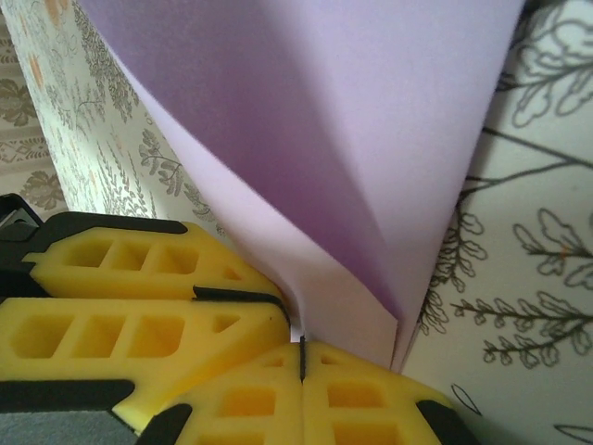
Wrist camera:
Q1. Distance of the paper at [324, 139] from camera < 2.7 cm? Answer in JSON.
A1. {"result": false}

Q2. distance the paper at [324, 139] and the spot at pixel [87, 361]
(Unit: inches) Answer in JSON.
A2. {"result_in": 2.5}

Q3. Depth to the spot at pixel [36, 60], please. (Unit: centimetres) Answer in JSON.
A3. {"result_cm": 35.0}

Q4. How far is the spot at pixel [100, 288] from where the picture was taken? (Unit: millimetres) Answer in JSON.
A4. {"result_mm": 88}

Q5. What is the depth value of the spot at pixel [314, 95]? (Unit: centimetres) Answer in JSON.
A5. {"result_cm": 6.2}

